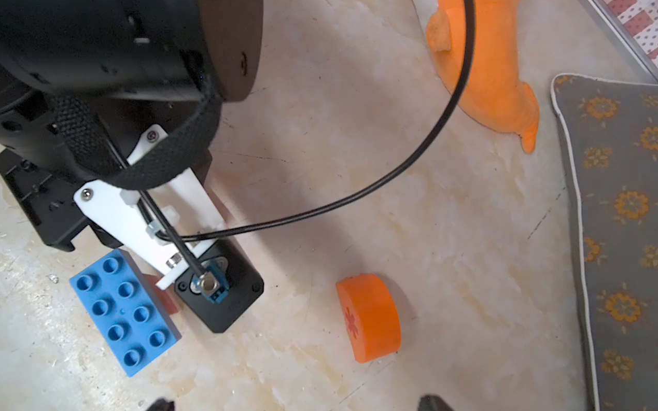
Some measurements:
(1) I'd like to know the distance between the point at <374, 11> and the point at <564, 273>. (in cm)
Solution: 31
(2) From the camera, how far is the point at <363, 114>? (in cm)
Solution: 35
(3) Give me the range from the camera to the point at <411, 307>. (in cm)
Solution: 32
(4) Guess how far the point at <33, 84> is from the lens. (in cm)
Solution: 9
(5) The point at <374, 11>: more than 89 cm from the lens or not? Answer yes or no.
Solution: no
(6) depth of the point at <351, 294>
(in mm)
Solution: 274
